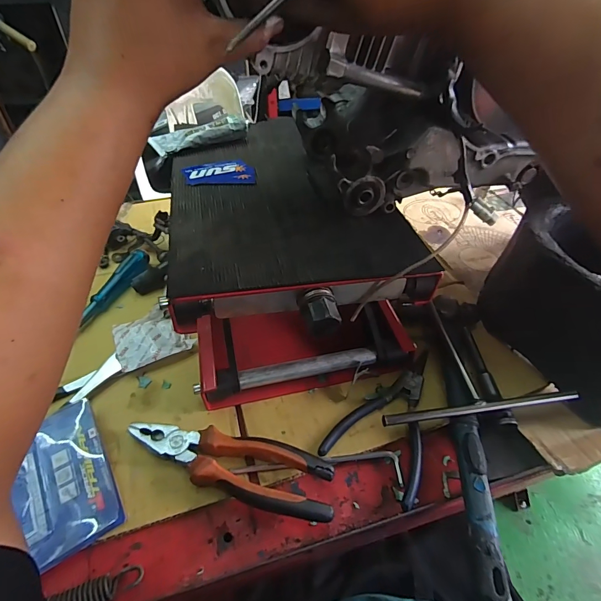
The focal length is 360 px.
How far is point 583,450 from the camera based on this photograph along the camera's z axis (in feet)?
1.123

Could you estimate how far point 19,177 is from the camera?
0.187 metres

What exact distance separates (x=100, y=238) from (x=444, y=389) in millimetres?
345

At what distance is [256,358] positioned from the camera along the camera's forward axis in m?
0.411

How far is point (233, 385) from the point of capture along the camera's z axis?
372 mm

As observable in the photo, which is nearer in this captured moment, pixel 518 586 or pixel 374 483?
pixel 374 483

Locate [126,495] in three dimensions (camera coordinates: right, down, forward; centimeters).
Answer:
(-15.2, 17.1, 31.9)

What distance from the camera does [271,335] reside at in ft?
1.359

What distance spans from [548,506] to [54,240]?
1.223 metres

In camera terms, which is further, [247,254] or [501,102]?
[247,254]

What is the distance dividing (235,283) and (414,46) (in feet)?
0.778

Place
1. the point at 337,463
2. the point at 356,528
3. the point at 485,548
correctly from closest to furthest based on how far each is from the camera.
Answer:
1. the point at 485,548
2. the point at 356,528
3. the point at 337,463

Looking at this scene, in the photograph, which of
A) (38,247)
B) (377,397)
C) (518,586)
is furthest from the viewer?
(518,586)

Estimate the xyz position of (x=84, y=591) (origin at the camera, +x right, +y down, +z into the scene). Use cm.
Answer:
(-15.8, 21.4, 26.7)

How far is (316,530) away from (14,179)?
1.072ft

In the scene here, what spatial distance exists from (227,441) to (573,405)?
34.8 centimetres

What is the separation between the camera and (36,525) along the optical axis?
288mm

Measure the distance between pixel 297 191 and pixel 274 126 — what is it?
7.49 inches

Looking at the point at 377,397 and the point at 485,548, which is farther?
the point at 377,397

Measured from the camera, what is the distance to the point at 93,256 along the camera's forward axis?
0.214 meters

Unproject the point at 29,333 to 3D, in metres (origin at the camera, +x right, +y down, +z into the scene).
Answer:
(-0.136, 0.016, 0.182)

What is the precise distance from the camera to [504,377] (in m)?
0.424

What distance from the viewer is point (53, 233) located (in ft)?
0.628
